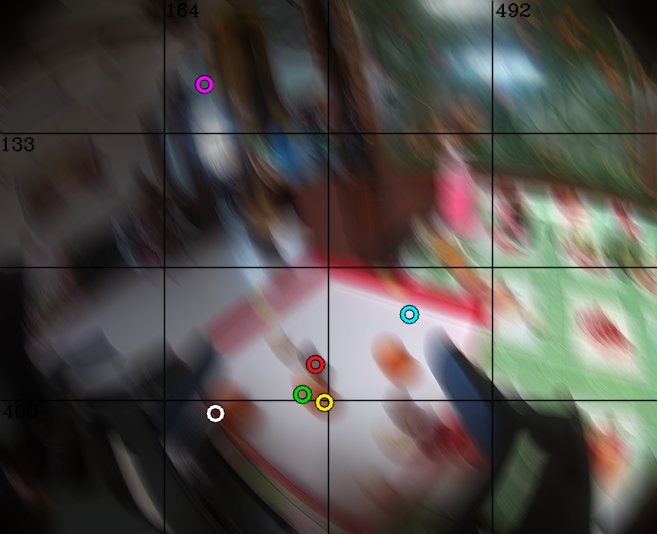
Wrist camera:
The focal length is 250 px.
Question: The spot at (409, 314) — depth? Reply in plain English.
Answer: The z-distance from the camera to the spot at (409, 314) is 11.7 inches.

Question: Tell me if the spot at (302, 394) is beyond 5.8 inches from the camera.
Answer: yep

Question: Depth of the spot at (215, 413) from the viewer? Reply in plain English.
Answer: Seen from the camera, the spot at (215, 413) lies at a depth of 7.5 inches.

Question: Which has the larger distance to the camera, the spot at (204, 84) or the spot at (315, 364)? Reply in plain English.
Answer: Of the spot at (204, 84) and the spot at (315, 364), the more remote from the camera is the spot at (204, 84).

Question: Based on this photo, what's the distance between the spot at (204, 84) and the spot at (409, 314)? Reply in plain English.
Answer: The estimated distance from the spot at (409, 314) to the spot at (204, 84) is 177.8 inches.

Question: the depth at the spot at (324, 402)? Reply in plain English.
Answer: The spot at (324, 402) appears at a camera distance of 7.9 inches.

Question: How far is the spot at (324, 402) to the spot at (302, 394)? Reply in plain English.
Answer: The direct distance between the spot at (324, 402) and the spot at (302, 394) works out to 0.8 inches.

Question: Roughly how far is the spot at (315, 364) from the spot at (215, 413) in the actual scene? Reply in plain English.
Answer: The spot at (315, 364) and the spot at (215, 413) are 4.4 inches apart.

